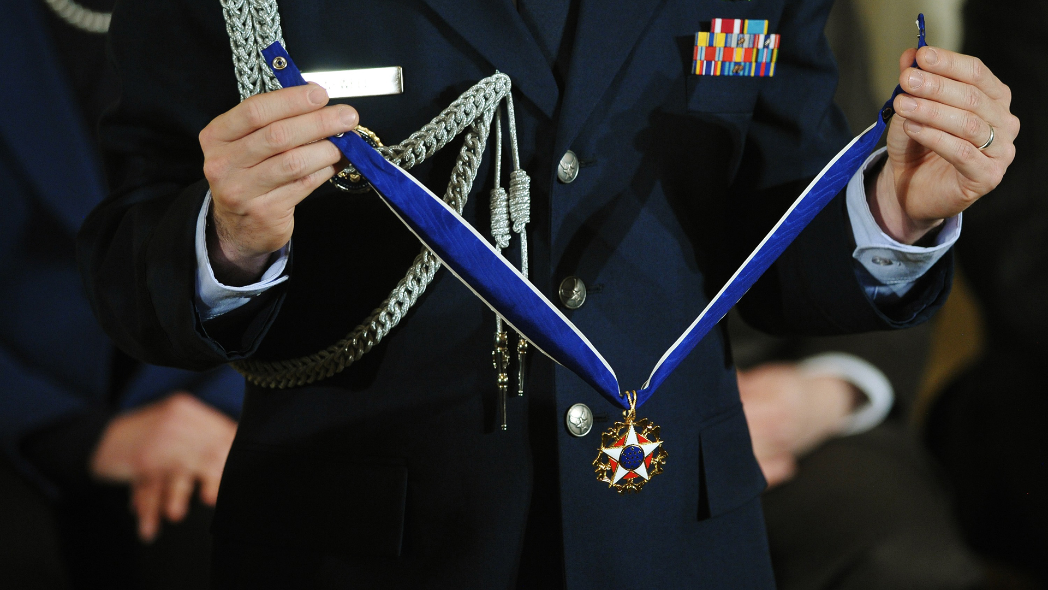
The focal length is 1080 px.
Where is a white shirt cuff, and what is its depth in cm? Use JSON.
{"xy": [886, 249], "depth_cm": 82.8}
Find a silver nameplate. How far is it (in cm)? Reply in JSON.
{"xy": [358, 81], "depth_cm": 74.7}
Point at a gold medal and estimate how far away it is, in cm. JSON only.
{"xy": [630, 452], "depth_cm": 75.4}
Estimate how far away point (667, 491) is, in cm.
79.1
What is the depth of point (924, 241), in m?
0.84
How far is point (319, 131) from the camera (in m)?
0.63
